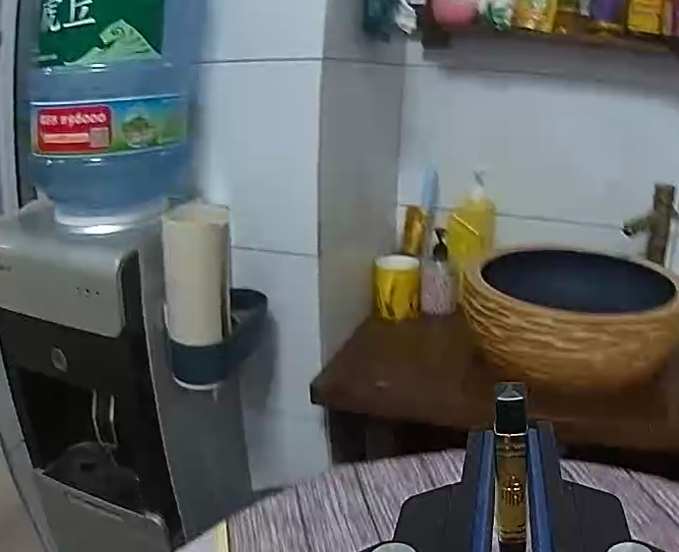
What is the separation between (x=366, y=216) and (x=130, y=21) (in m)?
0.571

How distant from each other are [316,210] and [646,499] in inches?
24.10

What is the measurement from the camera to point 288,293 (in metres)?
0.974

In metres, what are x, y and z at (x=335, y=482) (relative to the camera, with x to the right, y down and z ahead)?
(-0.013, 0.241, 0.687)

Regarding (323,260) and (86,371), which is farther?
(323,260)

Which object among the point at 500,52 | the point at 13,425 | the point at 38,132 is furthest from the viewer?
the point at 500,52

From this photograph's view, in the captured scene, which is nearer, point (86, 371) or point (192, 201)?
point (86, 371)

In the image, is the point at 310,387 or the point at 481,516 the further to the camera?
the point at 310,387

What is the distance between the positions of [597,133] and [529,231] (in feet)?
0.810

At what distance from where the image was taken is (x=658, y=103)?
40.16 inches

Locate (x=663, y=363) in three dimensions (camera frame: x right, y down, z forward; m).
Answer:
(0.497, 0.138, 0.832)

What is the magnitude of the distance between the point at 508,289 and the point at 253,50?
0.597 metres

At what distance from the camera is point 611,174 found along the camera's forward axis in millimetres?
1096

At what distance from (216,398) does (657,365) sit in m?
0.711

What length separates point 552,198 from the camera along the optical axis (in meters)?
1.155

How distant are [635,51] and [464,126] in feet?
1.229

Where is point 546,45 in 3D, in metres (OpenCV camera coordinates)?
(0.384, -0.458, 1.073)

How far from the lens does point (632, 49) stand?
37.16 inches

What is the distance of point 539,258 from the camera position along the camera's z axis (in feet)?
3.548

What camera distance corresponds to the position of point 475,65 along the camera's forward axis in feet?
3.732

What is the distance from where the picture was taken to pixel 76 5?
0.683m

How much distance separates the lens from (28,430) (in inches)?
36.14

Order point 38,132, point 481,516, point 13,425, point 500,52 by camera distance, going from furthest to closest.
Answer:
point 500,52 → point 13,425 → point 38,132 → point 481,516
